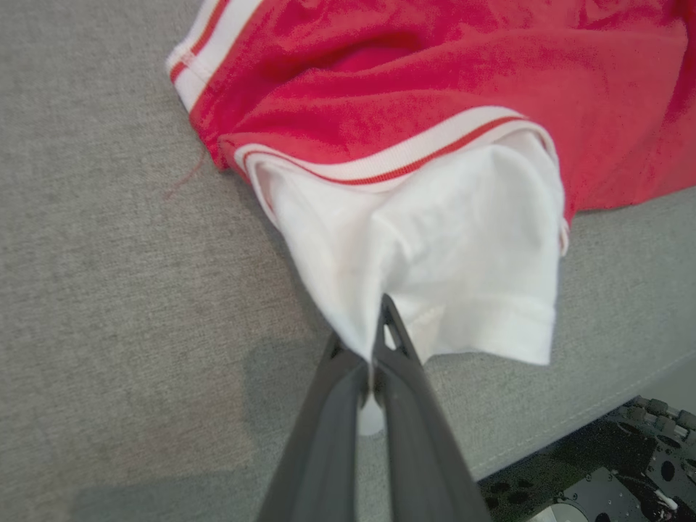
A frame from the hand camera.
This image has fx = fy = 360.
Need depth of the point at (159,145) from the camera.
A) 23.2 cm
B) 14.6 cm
B
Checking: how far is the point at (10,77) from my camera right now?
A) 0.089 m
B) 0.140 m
B
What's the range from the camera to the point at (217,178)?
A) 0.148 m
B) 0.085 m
A
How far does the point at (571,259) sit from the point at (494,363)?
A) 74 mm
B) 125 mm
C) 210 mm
A
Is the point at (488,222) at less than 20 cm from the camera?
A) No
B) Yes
B
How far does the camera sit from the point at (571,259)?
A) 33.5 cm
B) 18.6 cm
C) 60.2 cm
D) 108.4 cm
B
